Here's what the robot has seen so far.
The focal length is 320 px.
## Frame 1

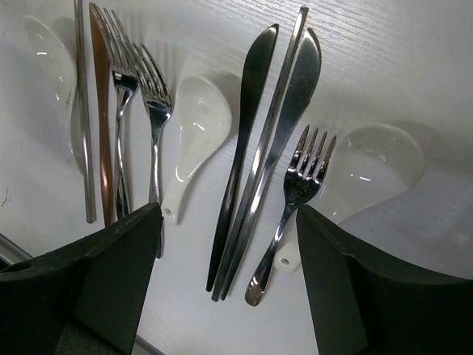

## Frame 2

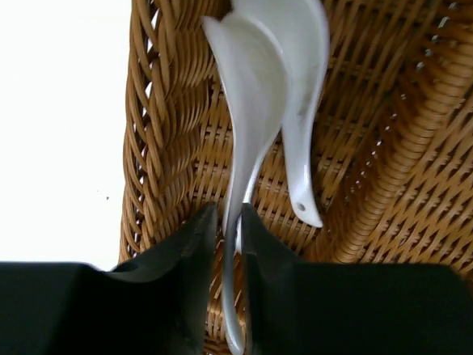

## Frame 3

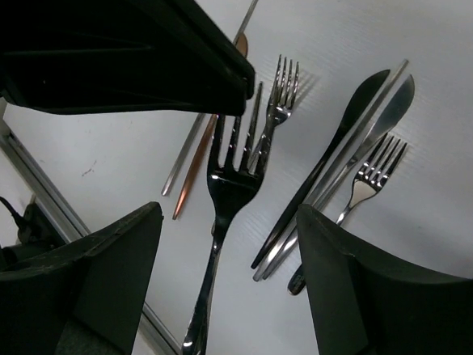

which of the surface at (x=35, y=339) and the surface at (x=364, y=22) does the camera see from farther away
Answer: the surface at (x=364, y=22)
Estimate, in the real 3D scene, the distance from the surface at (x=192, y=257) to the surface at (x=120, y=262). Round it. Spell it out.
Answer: twenty-six centimetres
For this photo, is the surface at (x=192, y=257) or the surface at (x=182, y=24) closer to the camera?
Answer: the surface at (x=182, y=24)
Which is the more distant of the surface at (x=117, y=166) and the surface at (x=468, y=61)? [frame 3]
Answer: the surface at (x=117, y=166)
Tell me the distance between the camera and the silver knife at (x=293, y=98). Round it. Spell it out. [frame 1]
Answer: eighteen centimetres
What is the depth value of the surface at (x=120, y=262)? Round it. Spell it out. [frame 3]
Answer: ten centimetres
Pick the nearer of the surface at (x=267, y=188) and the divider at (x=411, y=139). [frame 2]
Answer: the divider at (x=411, y=139)
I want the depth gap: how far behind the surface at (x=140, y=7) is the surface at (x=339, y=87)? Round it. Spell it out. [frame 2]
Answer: four centimetres
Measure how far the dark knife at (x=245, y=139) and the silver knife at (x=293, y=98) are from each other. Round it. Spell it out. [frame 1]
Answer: four centimetres
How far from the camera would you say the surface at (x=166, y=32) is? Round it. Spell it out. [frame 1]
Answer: twenty centimetres
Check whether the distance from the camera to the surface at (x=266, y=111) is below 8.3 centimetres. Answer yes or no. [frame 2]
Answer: no
